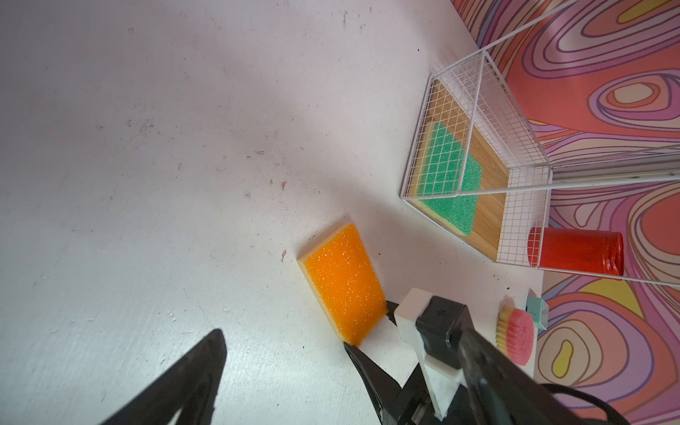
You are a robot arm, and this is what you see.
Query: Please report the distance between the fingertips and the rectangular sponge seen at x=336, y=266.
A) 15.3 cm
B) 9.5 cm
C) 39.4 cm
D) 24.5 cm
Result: A)
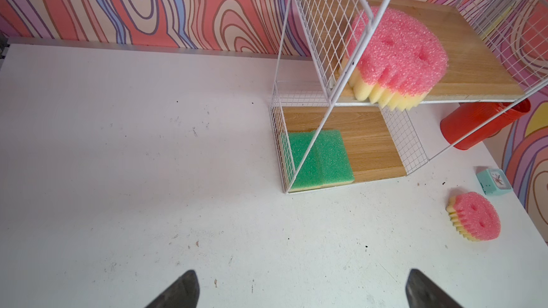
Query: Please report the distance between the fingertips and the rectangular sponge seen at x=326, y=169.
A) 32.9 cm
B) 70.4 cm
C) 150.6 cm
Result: A)
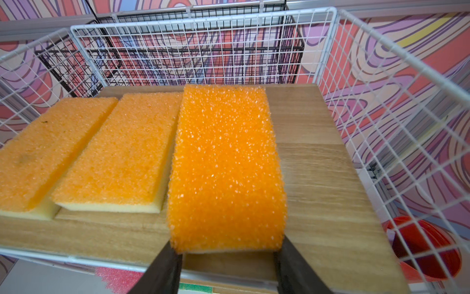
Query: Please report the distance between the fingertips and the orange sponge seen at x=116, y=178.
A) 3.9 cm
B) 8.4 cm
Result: B)
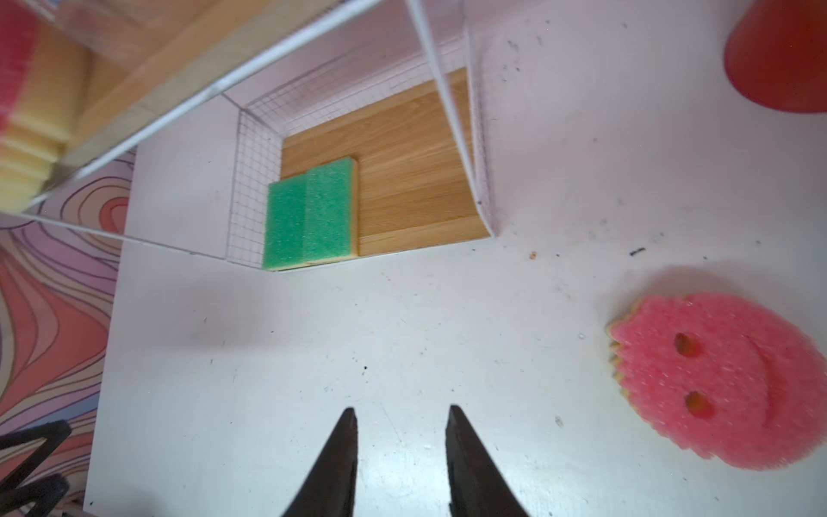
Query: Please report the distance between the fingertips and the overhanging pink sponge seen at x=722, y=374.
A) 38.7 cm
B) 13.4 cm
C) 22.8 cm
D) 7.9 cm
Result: C)
